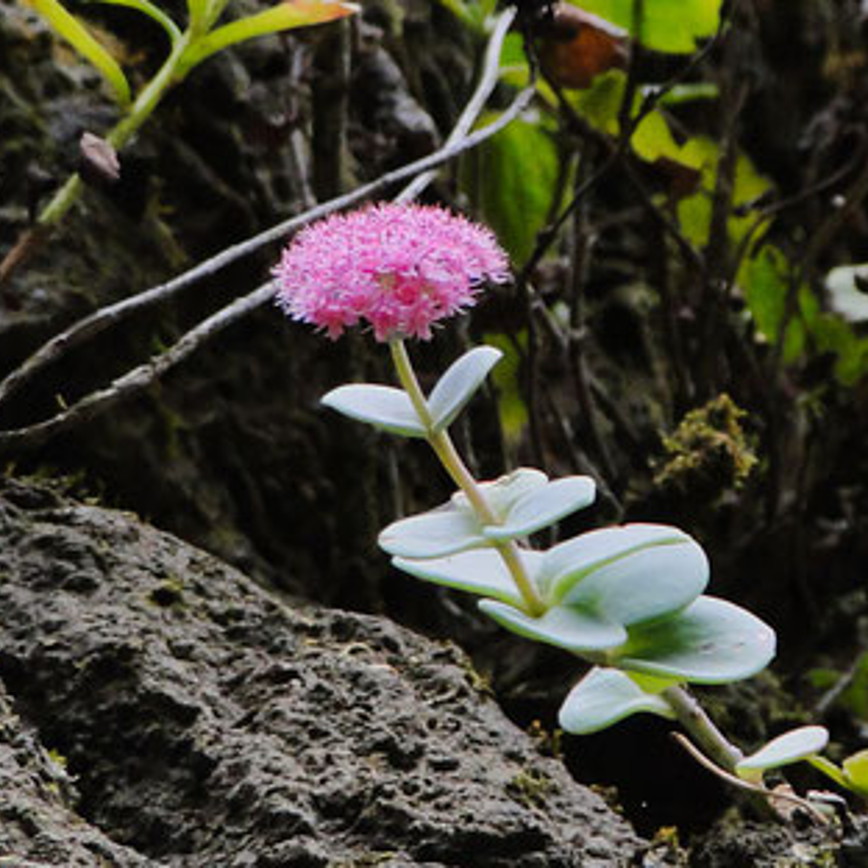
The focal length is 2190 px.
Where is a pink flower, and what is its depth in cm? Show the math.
Position in the image: (388, 271)
Endpoints: (276, 282), (504, 257)
Span in the image = sqrt((504 - 276)^2 + (282 - 257)^2) = 229 px
True span: about 4.8 cm
Distance = focal length * true span / span in the image = 2190 * 4.8 / 229 = 45.9 cm
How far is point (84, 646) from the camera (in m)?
0.503
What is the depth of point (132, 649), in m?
0.503
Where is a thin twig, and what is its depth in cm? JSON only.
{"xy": [223, 312], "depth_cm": 57.5}
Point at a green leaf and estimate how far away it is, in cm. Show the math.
Position in the image: (702, 644)
Endpoints: (616, 652), (774, 638)
Span in the image = sqrt((774 - 616)^2 + (652 - 638)^2) = 159 px
True span: about 3.2 cm
Distance = focal length * true span / span in the image = 2190 * 3.2 / 159 = 44.1 cm
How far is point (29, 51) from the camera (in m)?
0.679
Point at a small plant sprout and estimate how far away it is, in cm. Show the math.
Position in the image: (499, 516)
Endpoints: (315, 226), (805, 805)
Span in the image = sqrt((805 - 315)^2 + (805 - 226)^2) = 759 px
True span: about 15.8 cm
Distance = focal length * true span / span in the image = 2190 * 15.8 / 759 = 45.6 cm
